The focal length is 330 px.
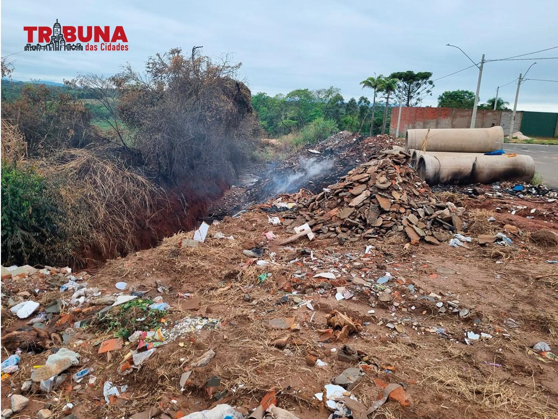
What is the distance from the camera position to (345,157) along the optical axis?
12555 mm

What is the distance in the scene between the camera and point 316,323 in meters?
3.53

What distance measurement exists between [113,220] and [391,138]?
12.7m

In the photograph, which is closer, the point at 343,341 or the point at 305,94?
the point at 343,341

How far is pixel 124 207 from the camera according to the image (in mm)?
7676

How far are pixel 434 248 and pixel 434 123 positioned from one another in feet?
77.4

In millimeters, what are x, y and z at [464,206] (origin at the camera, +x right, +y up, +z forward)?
(4442, 72, 7867)

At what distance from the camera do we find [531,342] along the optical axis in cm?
328

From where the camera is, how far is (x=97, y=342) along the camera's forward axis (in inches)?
129

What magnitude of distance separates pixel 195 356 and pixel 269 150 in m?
16.1

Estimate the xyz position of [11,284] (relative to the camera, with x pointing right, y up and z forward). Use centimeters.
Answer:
(-348, -98, 427)

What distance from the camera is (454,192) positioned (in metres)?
9.16

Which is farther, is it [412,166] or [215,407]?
[412,166]

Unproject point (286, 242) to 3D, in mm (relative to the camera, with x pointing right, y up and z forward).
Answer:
(143, -611, 6113)

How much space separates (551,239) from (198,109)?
898 centimetres

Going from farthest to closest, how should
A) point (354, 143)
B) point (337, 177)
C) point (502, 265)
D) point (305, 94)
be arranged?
point (305, 94) > point (354, 143) > point (337, 177) > point (502, 265)

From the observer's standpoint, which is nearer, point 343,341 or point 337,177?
point 343,341

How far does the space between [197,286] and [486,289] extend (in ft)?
12.4

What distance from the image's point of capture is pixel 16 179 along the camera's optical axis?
18.1ft

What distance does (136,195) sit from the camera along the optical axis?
8062mm

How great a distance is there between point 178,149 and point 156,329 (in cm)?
690

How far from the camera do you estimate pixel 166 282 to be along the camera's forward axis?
467cm

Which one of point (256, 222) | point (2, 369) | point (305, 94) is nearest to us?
point (2, 369)
